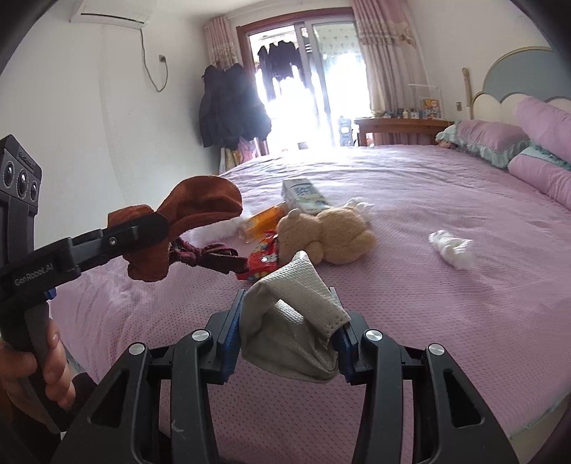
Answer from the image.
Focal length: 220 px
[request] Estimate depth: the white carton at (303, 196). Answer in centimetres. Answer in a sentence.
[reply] From the lens, the white carton at (303, 196) is about 35.9 cm away.
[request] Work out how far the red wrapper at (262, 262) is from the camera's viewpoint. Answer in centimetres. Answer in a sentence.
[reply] Measured from the camera, the red wrapper at (262, 262) is 26.1 cm away.
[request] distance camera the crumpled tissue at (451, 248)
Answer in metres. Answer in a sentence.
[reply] From the viewpoint of this photo, the crumpled tissue at (451, 248) is 0.207 m away.
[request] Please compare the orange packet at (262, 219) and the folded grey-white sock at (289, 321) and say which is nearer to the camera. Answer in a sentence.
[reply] Of the folded grey-white sock at (289, 321) and the orange packet at (262, 219), the one nearer the lens is the folded grey-white sock.
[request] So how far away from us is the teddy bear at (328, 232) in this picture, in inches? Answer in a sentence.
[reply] The estimated depth of the teddy bear at (328, 232) from the camera is 10.2 in.
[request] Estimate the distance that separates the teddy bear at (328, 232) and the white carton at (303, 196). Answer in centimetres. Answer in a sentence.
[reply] The white carton at (303, 196) lies at a distance from the teddy bear at (328, 232) of about 12.0 cm.
